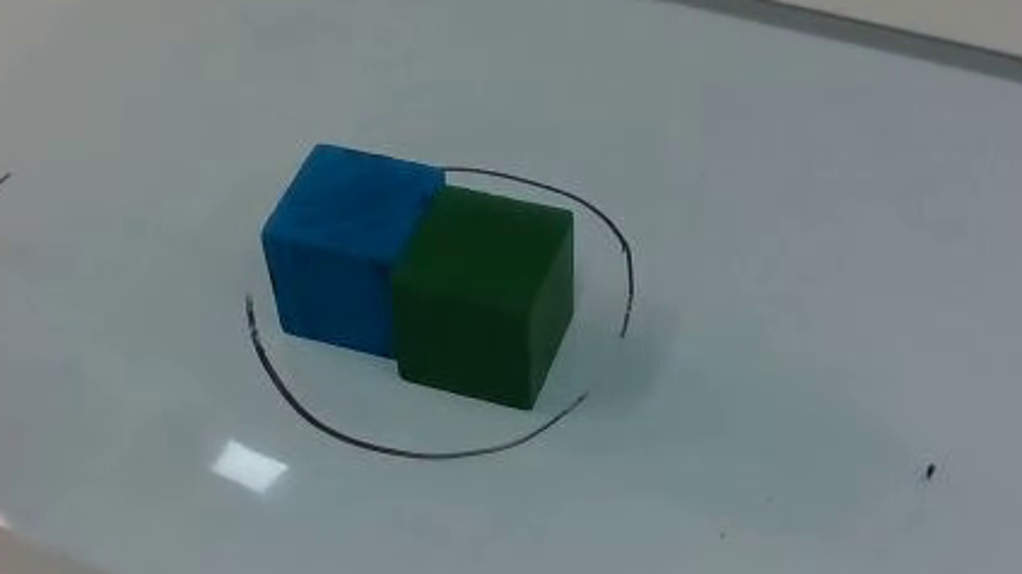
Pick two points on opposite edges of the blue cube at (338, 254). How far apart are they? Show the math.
Real span ≈ 6.6 cm
Edge pixels: (315, 338), (367, 155)
Span in pixels = √((367 - 315)² + (338 - 155)²) = 190 px
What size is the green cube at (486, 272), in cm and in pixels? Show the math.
Real span ≈ 6.6 cm
Edge pixels: (460, 392), (503, 199)
Span in pixels = √((503 - 460)² + (392 - 199)²) = 198 px
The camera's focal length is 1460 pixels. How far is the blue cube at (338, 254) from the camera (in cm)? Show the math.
Depth = focal length · real span / span in pixels = 1460 · 6.6 / 190 = 50.7 cm
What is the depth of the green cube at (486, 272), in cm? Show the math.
Depth = focal length · real span / span in pixels = 1460 · 6.6 / 198 = 48.7 cm
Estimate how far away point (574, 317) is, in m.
0.525
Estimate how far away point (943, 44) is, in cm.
61.5
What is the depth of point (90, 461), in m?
0.496
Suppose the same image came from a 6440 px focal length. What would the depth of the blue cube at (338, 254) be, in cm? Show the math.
Depth = focal length · real span / span in pixels = 6440 · 6.6 / 190 = 223.7 cm
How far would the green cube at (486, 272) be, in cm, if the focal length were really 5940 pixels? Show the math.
Depth = focal length · real span / span in pixels = 5940 · 6.6 / 198 = 198.0 cm
